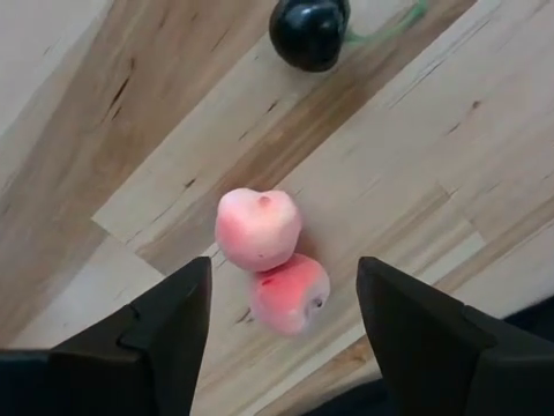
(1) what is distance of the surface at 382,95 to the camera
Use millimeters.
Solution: around 142 mm
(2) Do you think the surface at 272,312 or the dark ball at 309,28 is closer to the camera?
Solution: the dark ball at 309,28
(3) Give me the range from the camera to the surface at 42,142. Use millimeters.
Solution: around 134 mm
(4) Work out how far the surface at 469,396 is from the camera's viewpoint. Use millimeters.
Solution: around 62 mm
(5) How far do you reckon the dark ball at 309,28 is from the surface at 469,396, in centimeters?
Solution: around 10.2 cm
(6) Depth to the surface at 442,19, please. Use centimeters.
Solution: around 13.4 cm
